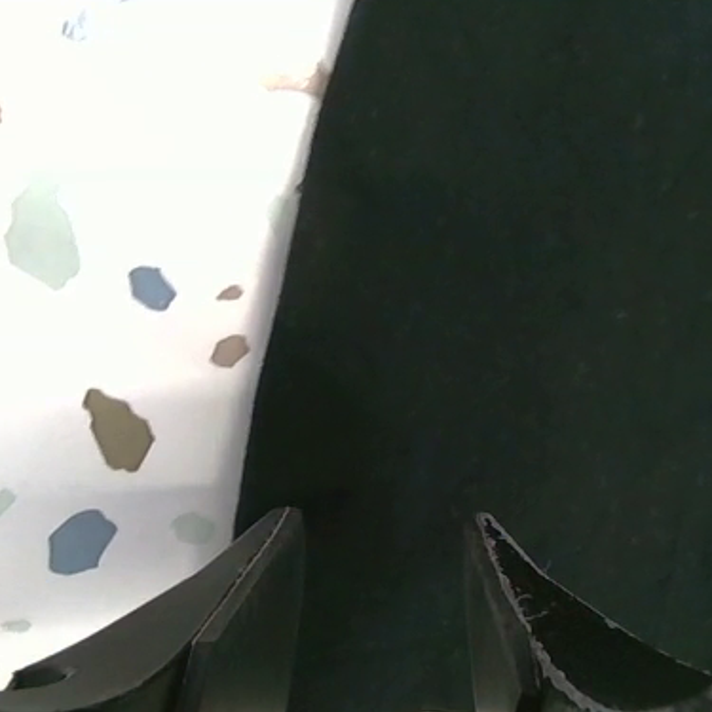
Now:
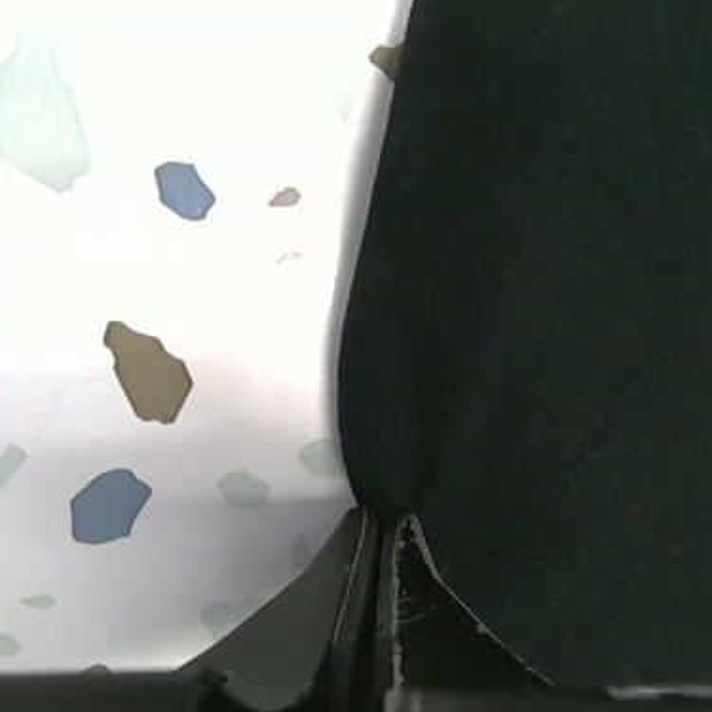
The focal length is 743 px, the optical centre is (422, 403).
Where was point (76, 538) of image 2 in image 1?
[52, 569]
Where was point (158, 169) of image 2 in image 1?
[132, 272]
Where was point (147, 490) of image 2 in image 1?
[113, 528]
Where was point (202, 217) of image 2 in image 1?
[165, 308]
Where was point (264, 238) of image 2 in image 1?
[213, 323]
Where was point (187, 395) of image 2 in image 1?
[149, 449]
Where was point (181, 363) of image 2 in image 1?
[145, 422]
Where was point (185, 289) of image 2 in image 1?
[149, 363]
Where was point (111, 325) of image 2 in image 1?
[89, 392]
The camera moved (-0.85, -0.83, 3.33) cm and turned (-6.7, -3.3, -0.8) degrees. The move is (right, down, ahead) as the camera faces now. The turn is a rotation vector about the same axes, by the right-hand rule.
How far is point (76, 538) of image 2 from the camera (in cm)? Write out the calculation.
Same point in image 1: (52, 569)
Lens distortion: small
Without the rotation = (52, 569) rotated by (6.7, 3.3, 0.8) degrees = (109, 472)
Disparity in y = 472 - 538 = -66 px
Pixels from centre = 472 - 403 = 69 px
Depth = (focal length · move down - pixels from centre · move ahead) / disparity = (743 · (-0.83) - 69 · 3.33) / (-66) = (-616.69 - 229.77) / (-66) = -846.46 / (-66) = 12.8 cm
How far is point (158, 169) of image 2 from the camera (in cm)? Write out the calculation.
Same point in image 1: (132, 272)
Lens distortion: small
Without the rotation = (132, 272) rotated by (6.7, 3.3, 0.8) degrees = (175, 180)
Disparity in x = 175 - 158 = 17 px
Pixels from centre = 175 - 422 = -247 px
Depth = (focal length · move right - pixels from centre · move ahead) / disparity = (743 · (-0.85) - (-247) · 3.33) / 17 = (-631.55 - (-822.51)) / 17 = 190.96 / 17 = 11.2 cm
